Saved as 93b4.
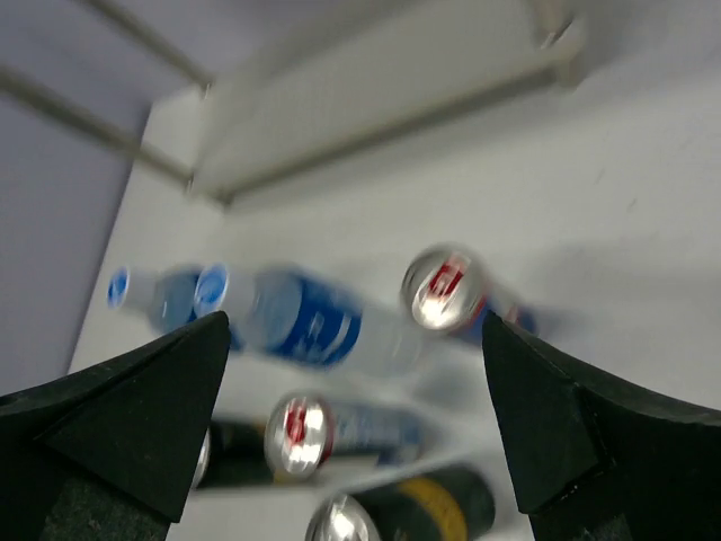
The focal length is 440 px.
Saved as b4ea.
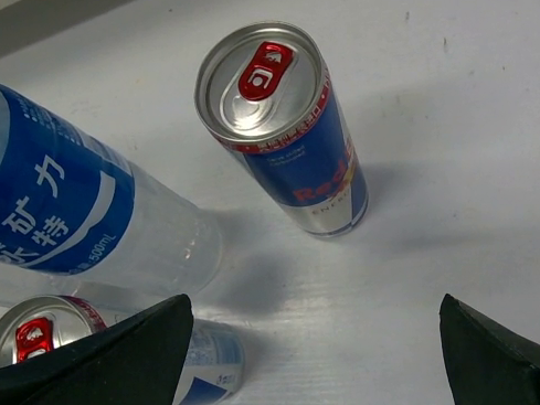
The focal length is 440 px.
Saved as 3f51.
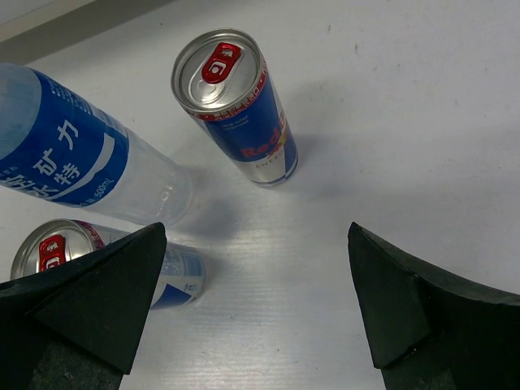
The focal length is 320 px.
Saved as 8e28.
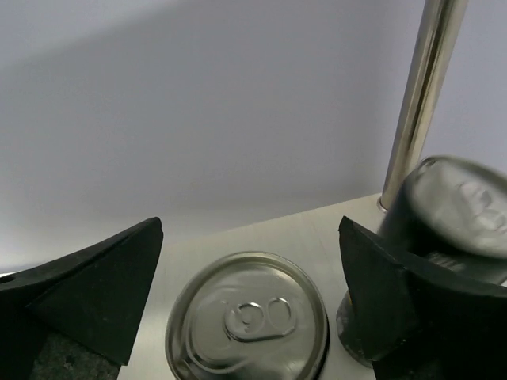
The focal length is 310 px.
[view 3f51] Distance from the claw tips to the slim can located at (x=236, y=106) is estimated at 65 millimeters.
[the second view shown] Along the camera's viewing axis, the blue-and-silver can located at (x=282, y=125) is 159 millimeters out.
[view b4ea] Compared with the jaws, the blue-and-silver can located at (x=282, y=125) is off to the left.
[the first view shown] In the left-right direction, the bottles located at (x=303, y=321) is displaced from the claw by 37 millimeters left.
